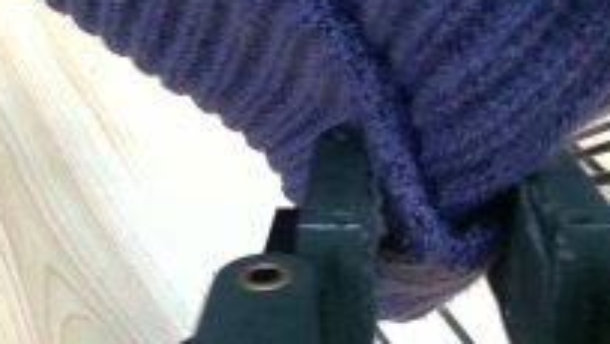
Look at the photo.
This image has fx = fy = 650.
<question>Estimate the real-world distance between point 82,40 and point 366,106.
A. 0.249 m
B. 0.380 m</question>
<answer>B</answer>
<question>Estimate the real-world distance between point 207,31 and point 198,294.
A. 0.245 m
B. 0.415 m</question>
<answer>A</answer>
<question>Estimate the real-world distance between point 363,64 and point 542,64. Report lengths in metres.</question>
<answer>0.024 m.</answer>
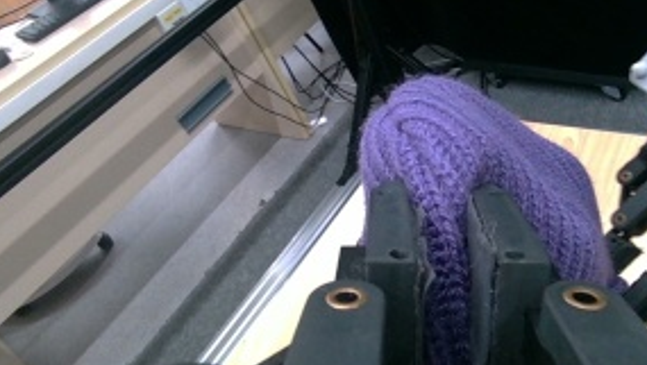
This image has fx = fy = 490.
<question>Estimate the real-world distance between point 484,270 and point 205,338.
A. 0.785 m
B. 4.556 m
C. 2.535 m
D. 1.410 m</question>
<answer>D</answer>
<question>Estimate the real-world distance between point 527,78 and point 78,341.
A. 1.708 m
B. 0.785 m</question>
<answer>A</answer>
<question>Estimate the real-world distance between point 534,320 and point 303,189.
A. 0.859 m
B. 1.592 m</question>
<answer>B</answer>
